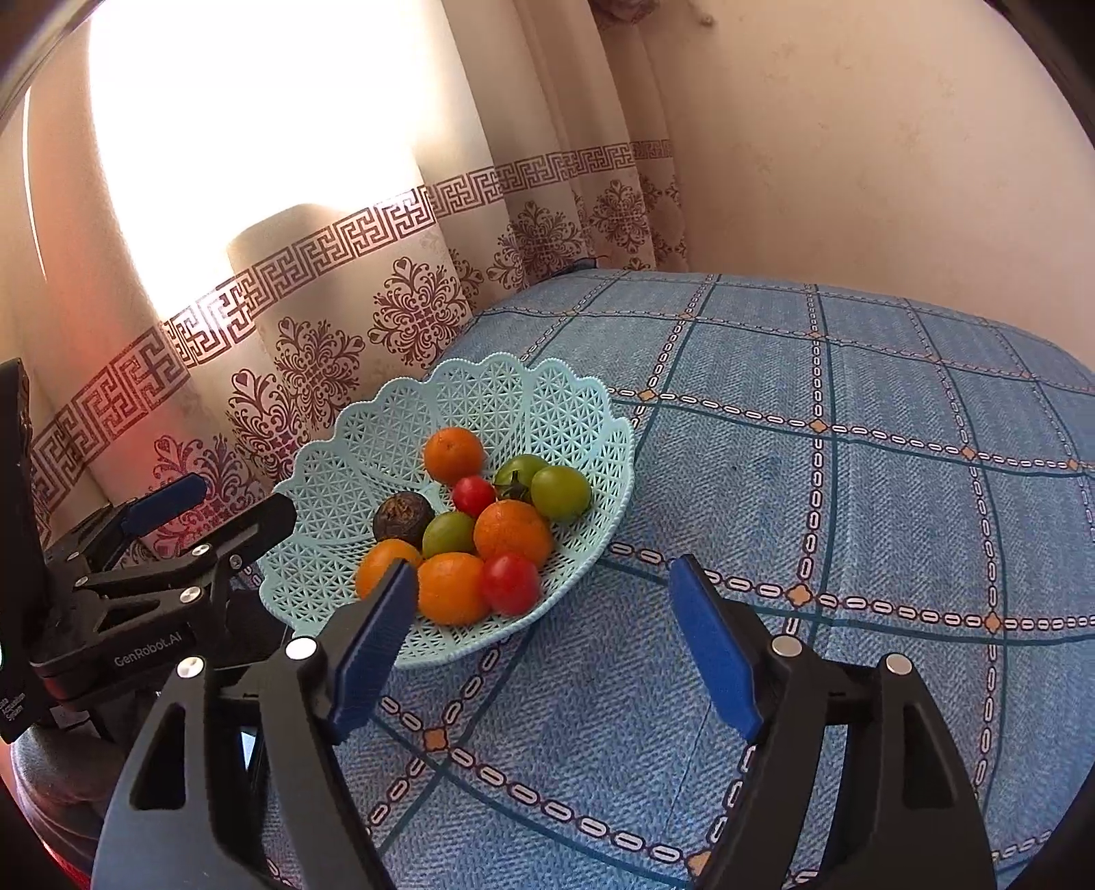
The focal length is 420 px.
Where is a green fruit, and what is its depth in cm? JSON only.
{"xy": [560, 489], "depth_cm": 20.3}
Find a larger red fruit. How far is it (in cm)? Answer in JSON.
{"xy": [511, 579], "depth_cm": 16.9}
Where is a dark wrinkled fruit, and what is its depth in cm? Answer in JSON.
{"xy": [404, 517], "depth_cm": 22.9}
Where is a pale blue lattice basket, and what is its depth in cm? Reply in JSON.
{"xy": [549, 412], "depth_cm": 26.6}
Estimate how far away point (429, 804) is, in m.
0.127
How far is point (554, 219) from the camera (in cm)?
57.6
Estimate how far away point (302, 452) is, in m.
0.249
